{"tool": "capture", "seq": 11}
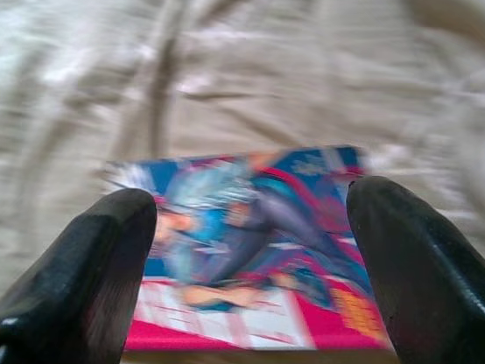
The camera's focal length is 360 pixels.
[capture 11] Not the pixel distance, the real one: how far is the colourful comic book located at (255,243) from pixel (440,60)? roughly 205 mm
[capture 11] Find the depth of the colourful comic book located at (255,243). That's 267 mm.
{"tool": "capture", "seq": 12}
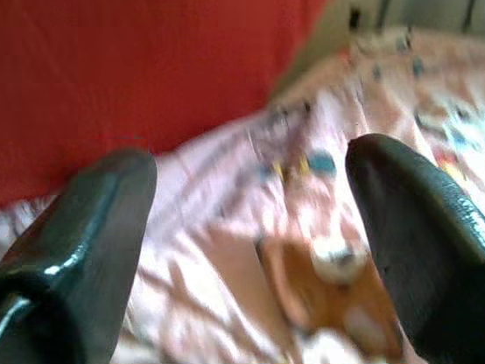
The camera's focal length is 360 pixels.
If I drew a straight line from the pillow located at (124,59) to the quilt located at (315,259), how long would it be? They're about 298 mm apart.
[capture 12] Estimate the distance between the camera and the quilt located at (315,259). It's roughly 379 mm from the lens.
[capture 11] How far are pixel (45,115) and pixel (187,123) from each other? roughly 139 mm
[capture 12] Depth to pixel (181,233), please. Estimated at 445 mm.
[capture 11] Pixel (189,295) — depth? Somewhere near 267 mm.
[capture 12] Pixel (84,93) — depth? 369 mm from the camera.
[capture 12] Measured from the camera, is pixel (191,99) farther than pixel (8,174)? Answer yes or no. Yes.
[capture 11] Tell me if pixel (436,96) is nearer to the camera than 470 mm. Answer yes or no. Yes.
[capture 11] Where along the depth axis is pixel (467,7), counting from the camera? Close to 234 mm.
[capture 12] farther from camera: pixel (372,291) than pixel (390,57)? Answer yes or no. No.
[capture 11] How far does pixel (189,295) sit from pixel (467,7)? Close to 285 mm.
